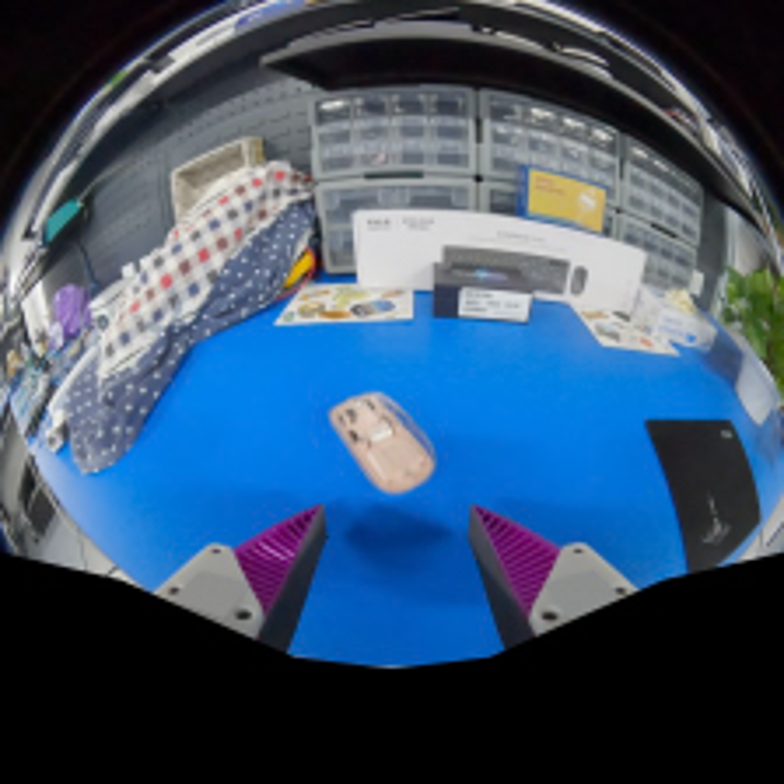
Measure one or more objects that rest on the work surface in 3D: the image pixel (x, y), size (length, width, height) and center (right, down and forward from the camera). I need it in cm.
1. pink computer mouse: [376, 432]; [10.1, 5.5, 2.1]; [-0.9, 3.9, 25.8] cm

